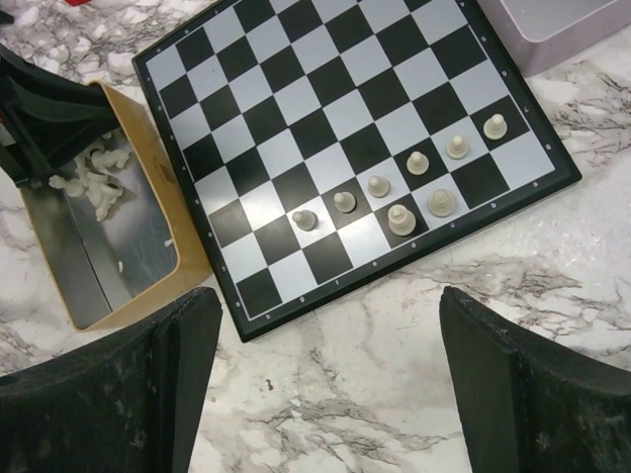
Based on this photo, what's the distance between the point at <72, 263> and the point at <512, 442>, in inches? Round it.
16in
Given the point at <451, 303> and the point at <17, 80>, return the one closer to the camera.
the point at <451, 303>
camera to the point at <324, 163> distance pls
In inches, please. Round it.
14in
I'd like the distance from the camera to the point at <72, 263>. In inches, please. Round it.
16in
Kindly provide the distance between the point at <17, 80> and the point at <324, 163>. In inches, please. Round it.
9in
Need to know the nearer one: the point at <281, 404> or the point at <512, 442>.
the point at <512, 442>
